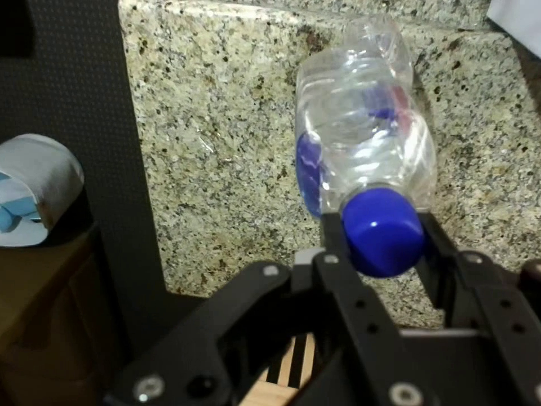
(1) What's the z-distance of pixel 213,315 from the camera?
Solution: It's 0.10m away.
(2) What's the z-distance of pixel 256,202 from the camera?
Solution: It's 0.63m away.
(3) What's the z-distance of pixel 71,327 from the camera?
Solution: It's 1.94m away.
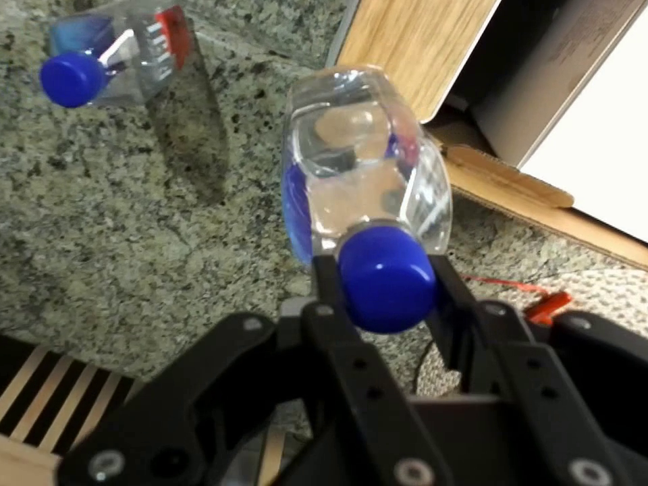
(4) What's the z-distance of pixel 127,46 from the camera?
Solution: It's 0.32m away.
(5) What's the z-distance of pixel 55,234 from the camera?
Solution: It's 0.56m away.
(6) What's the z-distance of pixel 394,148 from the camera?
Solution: It's 0.20m away.
